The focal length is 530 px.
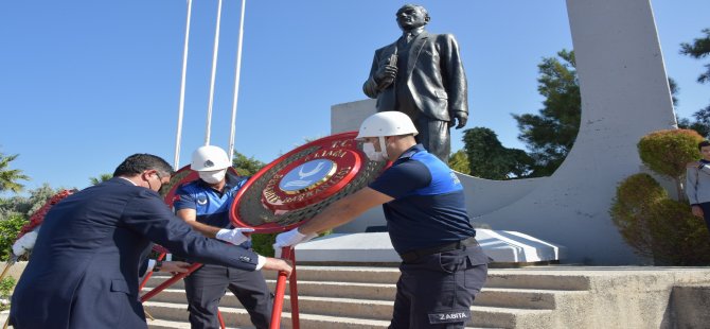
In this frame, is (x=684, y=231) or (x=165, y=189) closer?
(x=165, y=189)

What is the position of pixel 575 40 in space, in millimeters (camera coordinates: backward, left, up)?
(-8148, -3416, 1908)

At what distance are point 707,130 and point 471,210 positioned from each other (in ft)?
55.6

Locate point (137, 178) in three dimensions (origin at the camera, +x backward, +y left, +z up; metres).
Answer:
(-2.47, 1.02, -0.07)

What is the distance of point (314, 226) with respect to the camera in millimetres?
2230

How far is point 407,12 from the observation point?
5668mm

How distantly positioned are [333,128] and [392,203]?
9631 millimetres

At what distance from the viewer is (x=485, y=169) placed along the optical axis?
57.9 ft

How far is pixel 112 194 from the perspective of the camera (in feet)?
7.11

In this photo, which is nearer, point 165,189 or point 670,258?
point 165,189

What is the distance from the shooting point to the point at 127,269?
7.19 ft

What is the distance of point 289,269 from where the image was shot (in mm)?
2344

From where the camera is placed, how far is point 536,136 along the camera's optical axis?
25234 mm

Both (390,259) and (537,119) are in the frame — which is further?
(537,119)

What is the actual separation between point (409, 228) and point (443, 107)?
10.5 ft

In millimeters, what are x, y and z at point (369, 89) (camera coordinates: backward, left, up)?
(-5660, -154, 802)

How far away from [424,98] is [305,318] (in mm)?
2431

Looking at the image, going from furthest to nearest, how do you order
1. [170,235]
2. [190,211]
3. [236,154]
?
[236,154], [190,211], [170,235]

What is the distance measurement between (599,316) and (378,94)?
3082 millimetres

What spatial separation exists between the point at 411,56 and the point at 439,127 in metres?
0.81

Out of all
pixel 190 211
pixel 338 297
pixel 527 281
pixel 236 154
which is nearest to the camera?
pixel 190 211

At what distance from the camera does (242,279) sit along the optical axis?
3.47m

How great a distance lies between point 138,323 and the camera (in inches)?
85.6
